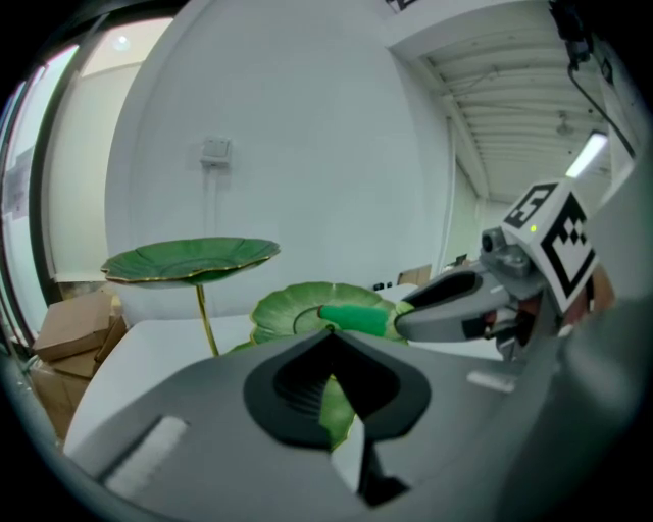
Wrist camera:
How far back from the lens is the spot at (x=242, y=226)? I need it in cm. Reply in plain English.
Close to 46.1 cm.
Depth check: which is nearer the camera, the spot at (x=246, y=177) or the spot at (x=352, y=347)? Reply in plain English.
The spot at (x=352, y=347) is closer to the camera.
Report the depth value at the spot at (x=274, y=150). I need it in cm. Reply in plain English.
Around 45.0 cm.
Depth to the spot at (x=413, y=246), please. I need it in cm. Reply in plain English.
Around 107.5 cm.
